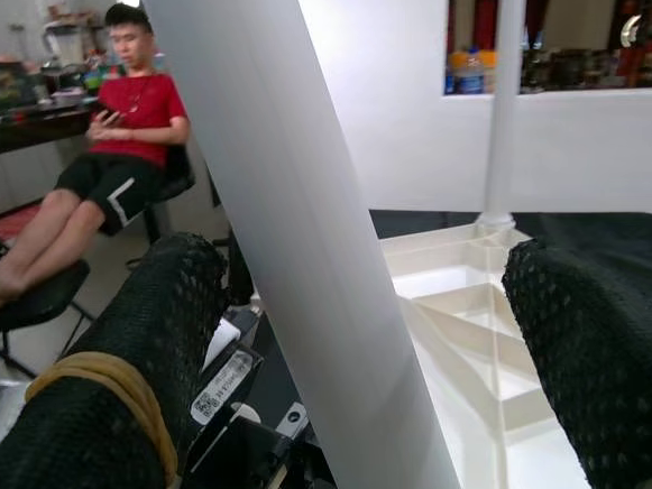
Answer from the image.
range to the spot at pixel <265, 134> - 7.8cm.
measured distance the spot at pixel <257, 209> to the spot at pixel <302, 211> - 0.8cm.
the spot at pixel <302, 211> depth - 7.6cm.
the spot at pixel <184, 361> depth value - 7.5cm.
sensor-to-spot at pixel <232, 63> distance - 8.8cm.
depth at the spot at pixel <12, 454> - 6.1cm.
